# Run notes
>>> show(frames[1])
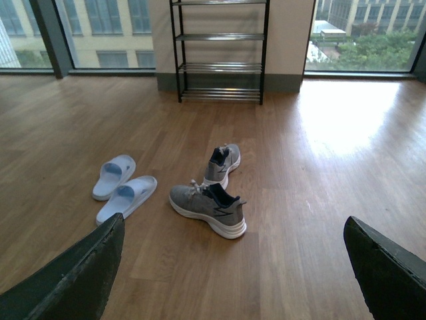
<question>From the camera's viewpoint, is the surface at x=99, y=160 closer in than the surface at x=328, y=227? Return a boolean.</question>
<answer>false</answer>
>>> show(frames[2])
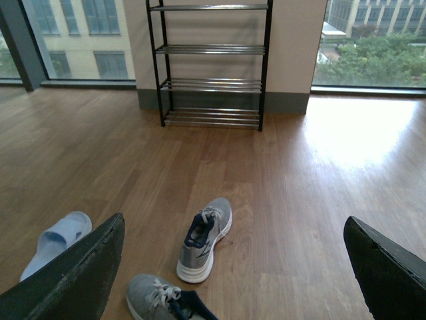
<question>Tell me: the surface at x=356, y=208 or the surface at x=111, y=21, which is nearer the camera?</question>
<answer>the surface at x=356, y=208</answer>
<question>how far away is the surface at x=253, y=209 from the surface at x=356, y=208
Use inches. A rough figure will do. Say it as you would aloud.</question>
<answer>thirteen inches</answer>
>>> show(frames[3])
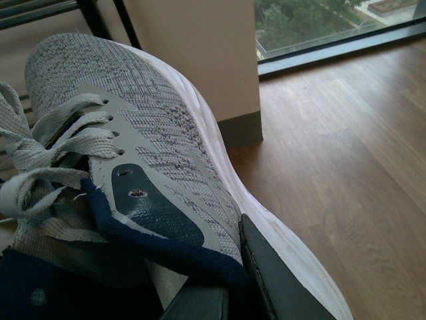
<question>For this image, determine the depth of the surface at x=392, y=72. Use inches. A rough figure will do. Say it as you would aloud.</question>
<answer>forty inches</answer>
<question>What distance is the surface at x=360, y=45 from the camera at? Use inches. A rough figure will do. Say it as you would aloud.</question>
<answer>forty-five inches</answer>
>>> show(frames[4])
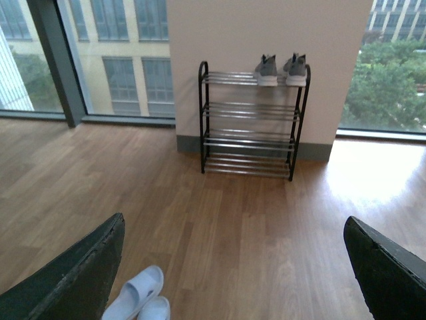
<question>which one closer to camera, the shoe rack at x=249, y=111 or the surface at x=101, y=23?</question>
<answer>the shoe rack at x=249, y=111</answer>
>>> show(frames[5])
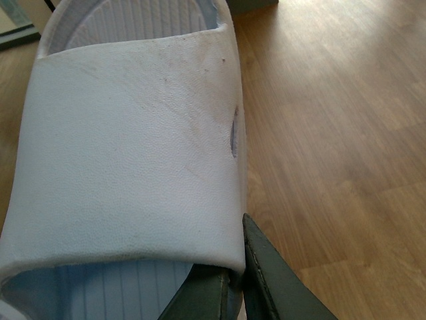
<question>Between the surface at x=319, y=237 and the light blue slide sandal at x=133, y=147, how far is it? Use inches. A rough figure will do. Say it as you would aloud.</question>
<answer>twenty inches</answer>
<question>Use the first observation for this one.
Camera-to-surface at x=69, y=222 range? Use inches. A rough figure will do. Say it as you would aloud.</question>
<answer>thirty-one inches</answer>
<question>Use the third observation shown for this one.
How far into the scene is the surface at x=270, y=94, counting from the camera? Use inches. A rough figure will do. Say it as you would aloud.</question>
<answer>forty-one inches</answer>
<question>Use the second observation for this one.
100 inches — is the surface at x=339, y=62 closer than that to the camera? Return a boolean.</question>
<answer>true</answer>
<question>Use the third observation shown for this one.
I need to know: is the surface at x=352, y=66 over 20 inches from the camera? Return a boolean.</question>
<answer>true</answer>
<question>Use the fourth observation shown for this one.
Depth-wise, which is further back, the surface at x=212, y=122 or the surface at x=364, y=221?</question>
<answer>the surface at x=212, y=122</answer>
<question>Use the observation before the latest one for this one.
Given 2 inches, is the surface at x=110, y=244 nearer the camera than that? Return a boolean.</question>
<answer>false</answer>
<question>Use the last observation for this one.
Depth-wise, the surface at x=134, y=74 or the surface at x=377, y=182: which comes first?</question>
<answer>the surface at x=134, y=74</answer>
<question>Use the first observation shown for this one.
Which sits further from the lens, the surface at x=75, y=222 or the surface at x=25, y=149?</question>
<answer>the surface at x=25, y=149</answer>
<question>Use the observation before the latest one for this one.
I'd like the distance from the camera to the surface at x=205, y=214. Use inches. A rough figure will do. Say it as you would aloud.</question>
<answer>forty-five inches</answer>
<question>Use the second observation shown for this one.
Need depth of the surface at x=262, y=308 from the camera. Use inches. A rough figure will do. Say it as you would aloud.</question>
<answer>twenty-three inches</answer>
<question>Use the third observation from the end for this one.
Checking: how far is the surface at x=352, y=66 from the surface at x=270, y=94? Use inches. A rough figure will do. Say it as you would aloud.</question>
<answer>fifteen inches</answer>
